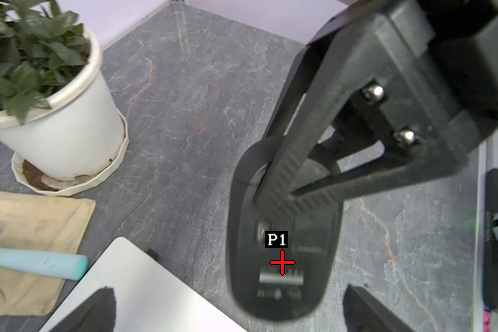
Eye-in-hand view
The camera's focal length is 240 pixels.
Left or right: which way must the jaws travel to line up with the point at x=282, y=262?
right
